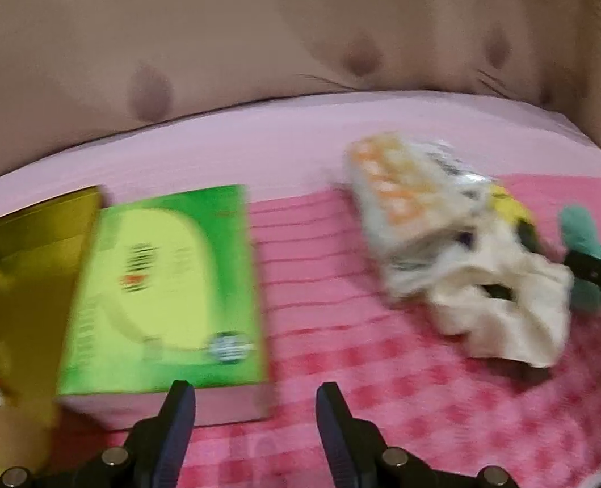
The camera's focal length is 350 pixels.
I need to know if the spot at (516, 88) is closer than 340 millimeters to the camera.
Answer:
nope
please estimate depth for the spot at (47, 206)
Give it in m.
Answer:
It's about 0.242 meters away.
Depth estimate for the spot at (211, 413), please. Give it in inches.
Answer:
Looks like 5.9 inches.
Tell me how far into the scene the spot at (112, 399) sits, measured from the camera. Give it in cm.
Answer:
I'd estimate 12.4 centimeters.
